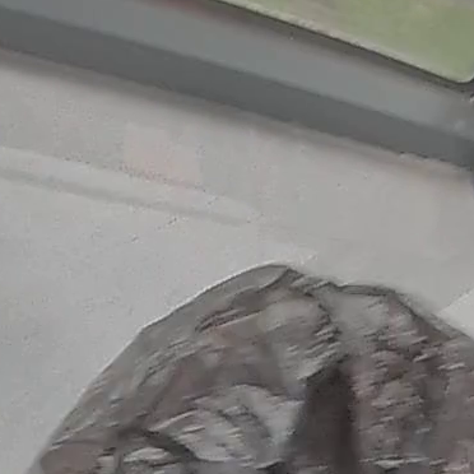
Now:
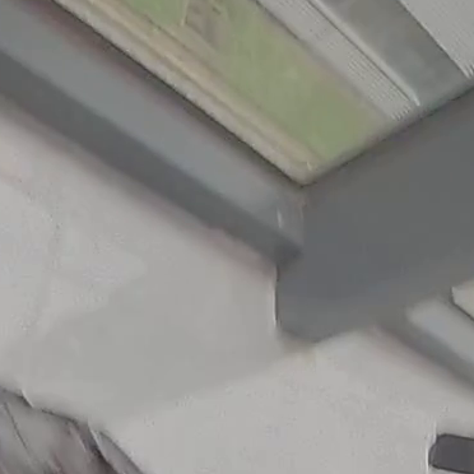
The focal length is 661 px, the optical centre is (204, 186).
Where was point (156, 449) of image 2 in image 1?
hidden
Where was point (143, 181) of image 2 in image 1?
[318, 131]
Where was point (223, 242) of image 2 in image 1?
[409, 167]
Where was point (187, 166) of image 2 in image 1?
[354, 104]
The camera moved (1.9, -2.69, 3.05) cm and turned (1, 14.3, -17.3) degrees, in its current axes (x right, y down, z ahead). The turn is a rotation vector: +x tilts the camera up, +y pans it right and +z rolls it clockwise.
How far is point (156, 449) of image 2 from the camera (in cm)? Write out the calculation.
Match in image 1: hidden, so can't triangulate
Depth by eye: about 49.9 cm
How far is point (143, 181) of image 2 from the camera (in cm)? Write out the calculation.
Match in image 1: (318, 131)
Lens distortion: small
Corrected for the turn = (318, 131) rotated by (-1, -14.3, 17.3) degrees = (164, 154)
Parallax in y = 154 - 181 = -27 px
Pixels from centre = 154 - 186 = -32 px
Depth = (focal length * move down - pixels from centre * move ahead) / parallax = (661 * (-2.69) - (-32) * 3.05) / (-27) = (-1778.09 - (-97.6)) / (-27) = -1680.49 / (-27) = 62.2 cm
